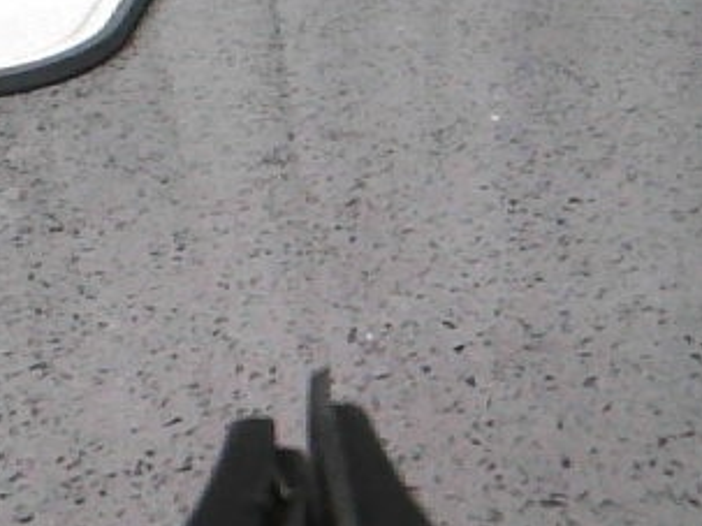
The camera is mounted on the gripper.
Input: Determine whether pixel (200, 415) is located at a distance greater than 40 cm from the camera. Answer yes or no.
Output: no
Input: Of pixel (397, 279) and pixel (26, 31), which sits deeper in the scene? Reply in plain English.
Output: Pixel (26, 31) is the more distant one.
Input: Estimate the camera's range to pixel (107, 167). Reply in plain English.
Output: Approximately 32.8 cm.
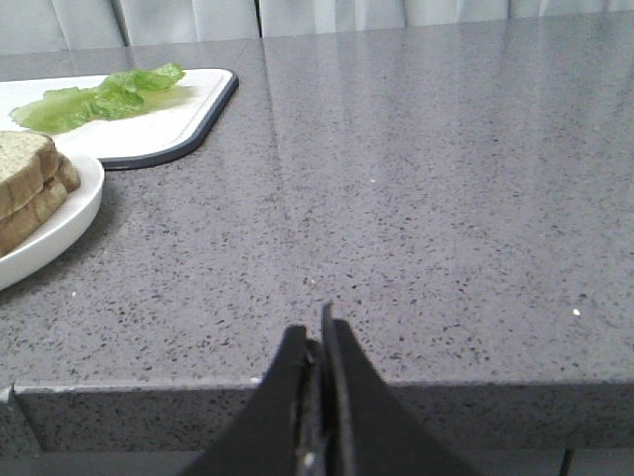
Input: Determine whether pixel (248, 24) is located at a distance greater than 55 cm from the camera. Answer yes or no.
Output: yes
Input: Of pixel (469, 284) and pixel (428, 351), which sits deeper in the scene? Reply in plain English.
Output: Pixel (469, 284) is the more distant one.
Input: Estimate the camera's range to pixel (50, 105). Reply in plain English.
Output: Approximately 43.5 cm.
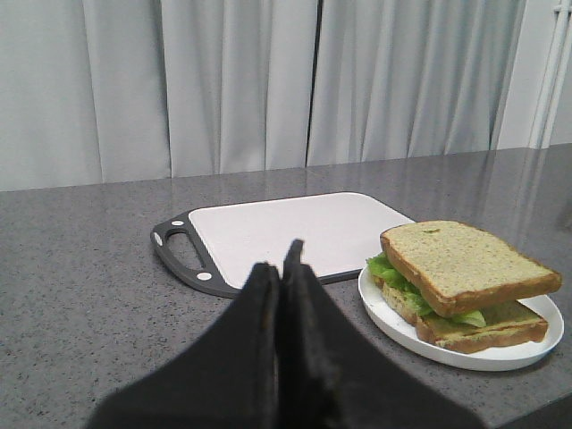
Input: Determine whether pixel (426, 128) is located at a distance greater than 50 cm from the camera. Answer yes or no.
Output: yes
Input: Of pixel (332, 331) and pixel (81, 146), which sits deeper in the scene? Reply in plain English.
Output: Pixel (81, 146) is the more distant one.
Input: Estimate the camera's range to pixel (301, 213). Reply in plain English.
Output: Approximately 64.1 cm.
